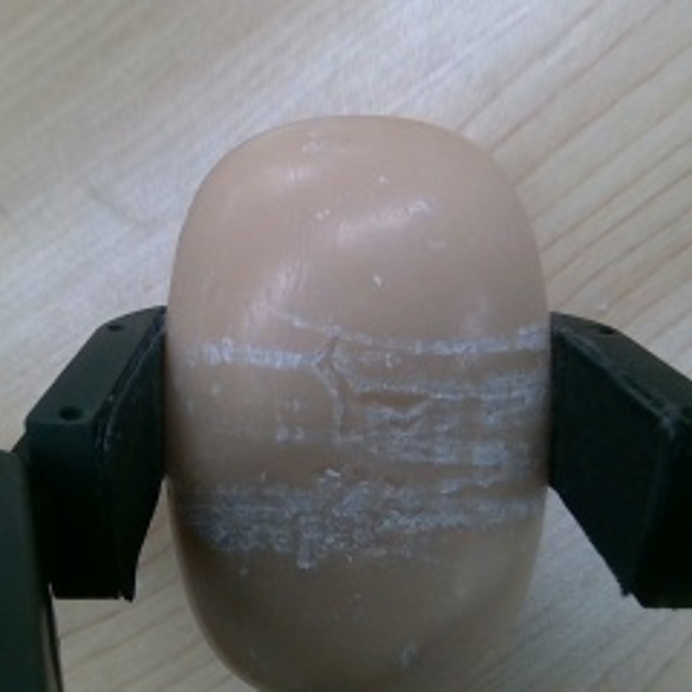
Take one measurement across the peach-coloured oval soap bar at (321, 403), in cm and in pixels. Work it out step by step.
Actual size ≈ 4.9 cm
Opposite edges: (168, 403), (543, 403)
Apparent size = 543 - 168 = 375 px
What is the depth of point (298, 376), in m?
0.075
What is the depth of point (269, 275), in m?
0.075
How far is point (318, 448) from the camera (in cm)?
7.6
